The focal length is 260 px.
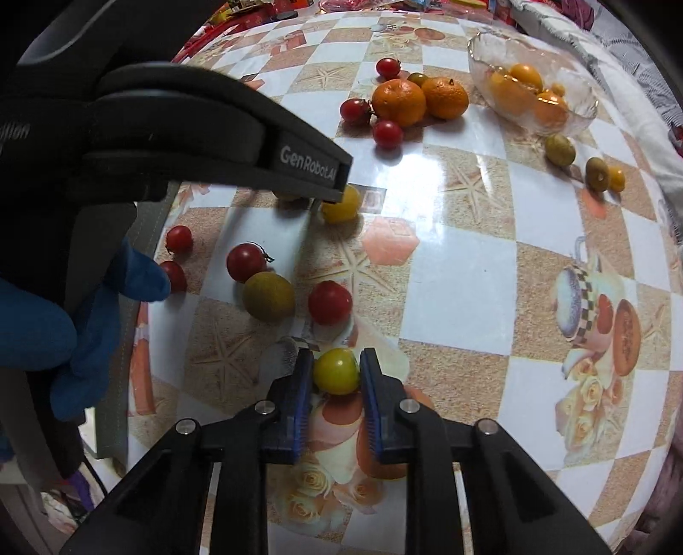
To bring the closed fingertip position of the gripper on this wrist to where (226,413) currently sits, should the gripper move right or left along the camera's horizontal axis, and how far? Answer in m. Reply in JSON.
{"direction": "left", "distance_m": 0.066}

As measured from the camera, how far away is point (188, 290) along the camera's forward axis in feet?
0.52

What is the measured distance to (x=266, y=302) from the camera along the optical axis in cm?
12.2

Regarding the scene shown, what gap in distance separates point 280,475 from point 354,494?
0.04 meters

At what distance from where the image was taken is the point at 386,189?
0.15 m

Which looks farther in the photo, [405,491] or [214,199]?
[214,199]

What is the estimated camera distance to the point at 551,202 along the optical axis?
0.409 feet

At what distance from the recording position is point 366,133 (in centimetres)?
16.3

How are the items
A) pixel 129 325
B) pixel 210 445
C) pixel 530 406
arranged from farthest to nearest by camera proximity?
pixel 129 325
pixel 530 406
pixel 210 445

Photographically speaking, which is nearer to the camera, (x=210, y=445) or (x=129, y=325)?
(x=210, y=445)

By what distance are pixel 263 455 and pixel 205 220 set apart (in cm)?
16.6

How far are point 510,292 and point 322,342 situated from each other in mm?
106

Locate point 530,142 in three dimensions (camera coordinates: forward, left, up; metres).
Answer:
(0.138, -0.154, 0.117)

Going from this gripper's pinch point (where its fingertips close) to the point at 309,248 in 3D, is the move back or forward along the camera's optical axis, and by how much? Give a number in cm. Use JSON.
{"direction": "forward", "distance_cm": 1.9}

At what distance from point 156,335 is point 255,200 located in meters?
0.12

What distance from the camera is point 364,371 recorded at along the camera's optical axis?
0.10 metres

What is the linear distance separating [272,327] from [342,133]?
0.470 feet

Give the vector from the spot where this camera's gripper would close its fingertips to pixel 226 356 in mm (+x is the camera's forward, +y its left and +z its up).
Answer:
(13, 65, -2)

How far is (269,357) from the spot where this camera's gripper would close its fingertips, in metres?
0.04

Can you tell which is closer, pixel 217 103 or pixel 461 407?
pixel 217 103

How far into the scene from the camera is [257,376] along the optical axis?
136mm

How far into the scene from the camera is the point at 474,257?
128 millimetres

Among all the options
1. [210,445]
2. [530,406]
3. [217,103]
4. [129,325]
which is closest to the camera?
[217,103]

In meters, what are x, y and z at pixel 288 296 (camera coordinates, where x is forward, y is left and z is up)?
(0.127, 0.023, -0.002)

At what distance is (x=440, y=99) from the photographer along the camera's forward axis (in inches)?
5.31

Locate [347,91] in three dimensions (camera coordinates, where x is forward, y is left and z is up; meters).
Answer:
(0.181, -0.011, 0.175)
